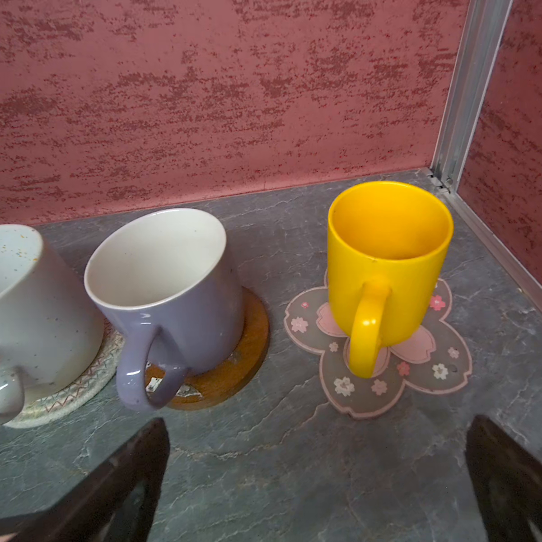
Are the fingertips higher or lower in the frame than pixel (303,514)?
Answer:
In the frame, the fingertips appear higher than pixel (303,514).
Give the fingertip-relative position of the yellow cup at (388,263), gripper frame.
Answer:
It needs 5 centimetres to the right, 1 centimetre up and 9 centimetres forward.
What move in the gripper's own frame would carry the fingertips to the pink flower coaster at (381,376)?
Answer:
In the end effector's own frame, reaching the pink flower coaster at (381,376) takes a move of 6 centimetres to the right, 9 centimetres down and 11 centimetres forward.
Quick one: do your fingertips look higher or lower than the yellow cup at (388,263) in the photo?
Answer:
In the photo, the fingertips appear lower than the yellow cup at (388,263).
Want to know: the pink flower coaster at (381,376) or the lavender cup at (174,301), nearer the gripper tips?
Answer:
The lavender cup is closer.
